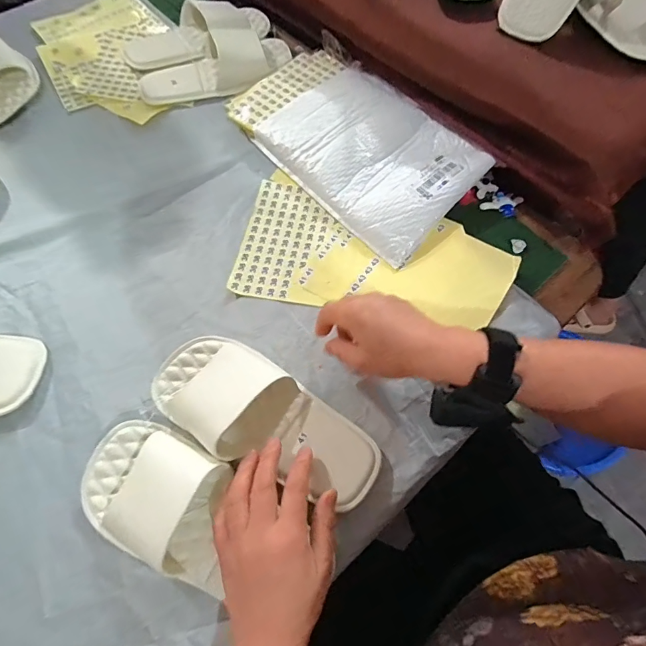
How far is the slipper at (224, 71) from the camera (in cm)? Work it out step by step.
Opposite edges: (141, 98), (290, 53)
Actual span across the line of sight ≈ 22.6 cm
Span in the image = sqrt((290 - 141)^2 + (98 - 53)^2) = 156 px
Focal length ≈ 420 px
Depth = focal length * actual span / span in the image = 420 * 22.6 / 156 = 60.8 cm
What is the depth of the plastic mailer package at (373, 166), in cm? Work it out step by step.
Opposite edges: (307, 91), (444, 216)
Actual span across the line of sight ≈ 24.6 cm
Span in the image = sqrt((444 - 307)^2 + (216 - 91)^2) = 185 px
Depth = focal length * actual span / span in the image = 420 * 24.6 / 185 = 55.8 cm
